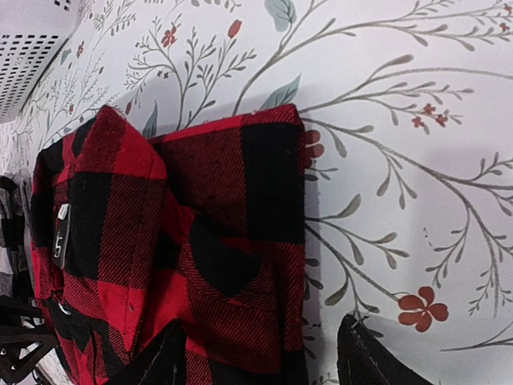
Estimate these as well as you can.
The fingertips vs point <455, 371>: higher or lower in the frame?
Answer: In the frame, the fingertips appear higher than point <455, 371>.
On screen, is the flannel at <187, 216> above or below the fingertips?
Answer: In the photo, the flannel at <187, 216> is above the fingertips.
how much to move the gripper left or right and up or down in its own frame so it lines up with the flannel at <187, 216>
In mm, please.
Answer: The gripper should go 28 millimeters to the left and 35 millimeters up.
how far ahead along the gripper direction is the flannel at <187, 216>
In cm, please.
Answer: I'd say 2.5 centimeters.
